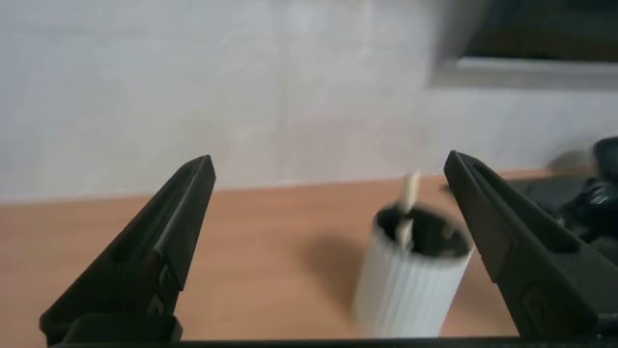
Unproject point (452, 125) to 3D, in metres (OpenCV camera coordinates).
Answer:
(0.454, -0.167, 0.989)

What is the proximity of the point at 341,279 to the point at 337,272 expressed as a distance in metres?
0.021

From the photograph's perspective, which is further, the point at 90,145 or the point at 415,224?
the point at 90,145

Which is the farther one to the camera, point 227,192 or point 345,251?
point 227,192

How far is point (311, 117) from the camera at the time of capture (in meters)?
0.856

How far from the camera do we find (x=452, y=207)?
889 mm

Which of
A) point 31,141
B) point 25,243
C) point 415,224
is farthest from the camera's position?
point 31,141

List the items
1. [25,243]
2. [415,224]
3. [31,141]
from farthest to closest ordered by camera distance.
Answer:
[31,141] > [25,243] > [415,224]

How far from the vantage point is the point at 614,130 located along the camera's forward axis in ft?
3.930

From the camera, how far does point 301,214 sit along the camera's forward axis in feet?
2.593

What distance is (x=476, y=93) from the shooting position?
0.952m

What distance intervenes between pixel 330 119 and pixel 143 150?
0.495 meters

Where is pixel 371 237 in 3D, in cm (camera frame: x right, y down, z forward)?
(8.9, 8.4, 44.5)

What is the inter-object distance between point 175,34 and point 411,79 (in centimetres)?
61.0

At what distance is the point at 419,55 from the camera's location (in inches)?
33.16

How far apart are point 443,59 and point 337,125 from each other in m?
0.344

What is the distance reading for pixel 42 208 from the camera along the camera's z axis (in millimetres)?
704

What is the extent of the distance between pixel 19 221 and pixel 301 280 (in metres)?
0.612

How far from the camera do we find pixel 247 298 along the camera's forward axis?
0.552 metres

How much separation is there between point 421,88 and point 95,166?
0.895m

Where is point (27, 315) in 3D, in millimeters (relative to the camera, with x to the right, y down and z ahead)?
(-435, 213, 481)

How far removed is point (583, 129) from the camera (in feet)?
3.819

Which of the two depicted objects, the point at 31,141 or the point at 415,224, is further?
the point at 31,141
